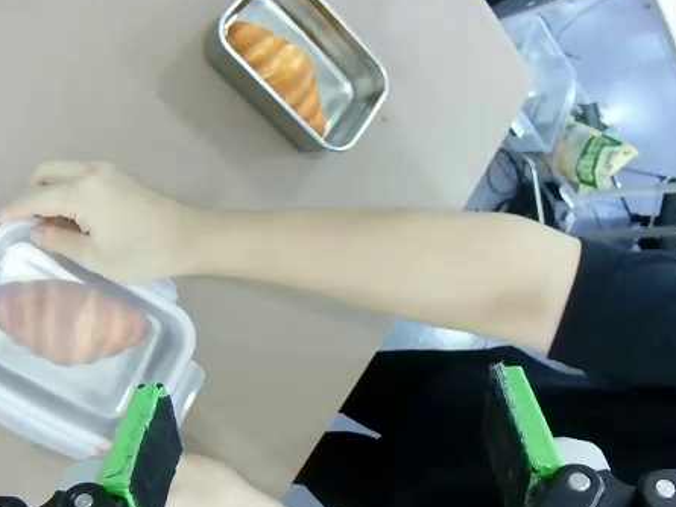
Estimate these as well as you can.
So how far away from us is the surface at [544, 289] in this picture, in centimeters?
Somewhere near 39 centimeters.
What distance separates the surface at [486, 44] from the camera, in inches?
About 30 inches from the camera.
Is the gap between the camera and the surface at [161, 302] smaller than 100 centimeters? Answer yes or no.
Yes
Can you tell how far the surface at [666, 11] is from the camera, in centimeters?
Roughly 140 centimeters from the viewpoint.
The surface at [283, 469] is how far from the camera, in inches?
Around 22 inches.
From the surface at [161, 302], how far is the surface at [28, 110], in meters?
Around 0.21 meters.
